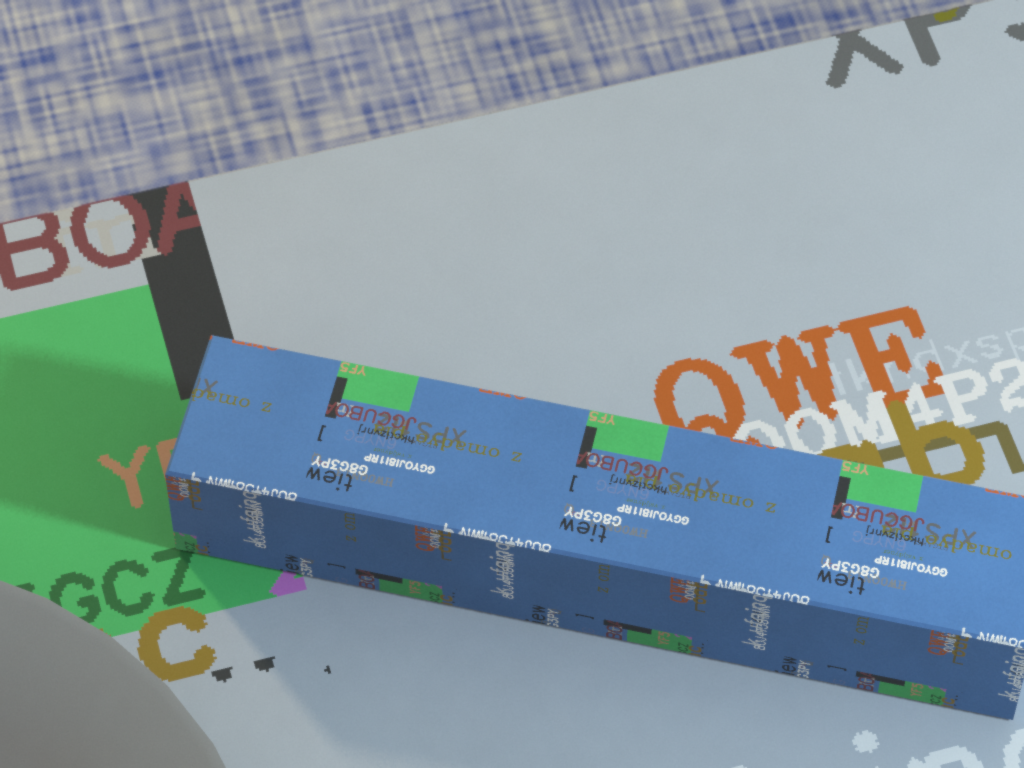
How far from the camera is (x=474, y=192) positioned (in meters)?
0.952

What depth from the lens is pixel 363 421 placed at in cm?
87.1

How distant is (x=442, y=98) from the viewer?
1816 millimetres

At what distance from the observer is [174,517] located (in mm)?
880

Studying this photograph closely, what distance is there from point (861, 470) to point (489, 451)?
0.288 feet

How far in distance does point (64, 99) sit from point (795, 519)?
101.5 cm

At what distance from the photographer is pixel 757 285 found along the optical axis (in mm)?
936

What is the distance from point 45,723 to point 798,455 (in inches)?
7.36

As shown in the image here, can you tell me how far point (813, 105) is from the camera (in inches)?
38.08

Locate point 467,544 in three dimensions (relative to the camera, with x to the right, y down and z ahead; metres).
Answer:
(-0.010, 0.038, 0.859)

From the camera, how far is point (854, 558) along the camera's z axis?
851mm

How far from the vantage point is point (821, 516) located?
85.7cm

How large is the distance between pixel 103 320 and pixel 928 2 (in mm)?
988

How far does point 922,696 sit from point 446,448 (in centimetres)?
12.7

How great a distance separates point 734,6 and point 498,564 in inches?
40.10

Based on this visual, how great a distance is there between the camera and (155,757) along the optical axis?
84.4 cm

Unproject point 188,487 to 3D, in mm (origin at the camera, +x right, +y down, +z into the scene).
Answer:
(-76, 24, 866)

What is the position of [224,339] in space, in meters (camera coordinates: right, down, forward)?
(-0.069, -0.011, 0.883)
